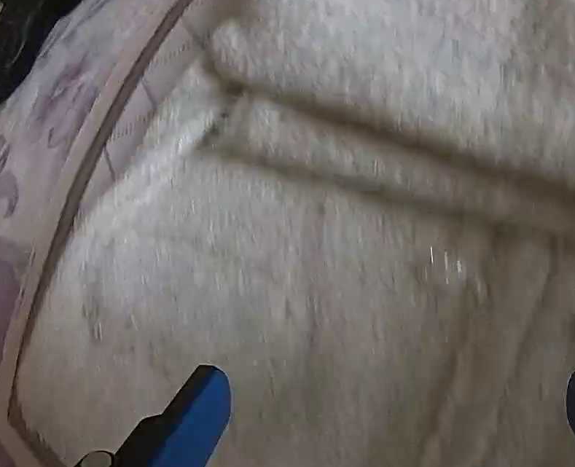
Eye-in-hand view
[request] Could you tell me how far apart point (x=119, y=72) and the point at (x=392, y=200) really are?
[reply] about 29.6 centimeters
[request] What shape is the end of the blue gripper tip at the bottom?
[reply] It has a rounded end.
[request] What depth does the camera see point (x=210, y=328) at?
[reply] about 22.5 centimeters
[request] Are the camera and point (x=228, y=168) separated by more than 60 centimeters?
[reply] no
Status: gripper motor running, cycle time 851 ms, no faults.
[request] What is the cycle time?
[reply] 851 ms
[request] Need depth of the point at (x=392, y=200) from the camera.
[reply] about 20.6 centimeters
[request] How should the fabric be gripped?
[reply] Pinch it gently at a raised fold so the soft material isn't snagged or pulled.
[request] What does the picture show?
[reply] A blurry close-up of pale, fuzzy-looking fabric with folds, beside a purplish patterned surface, with dark and blue gripper tips at the bottom and right edges.
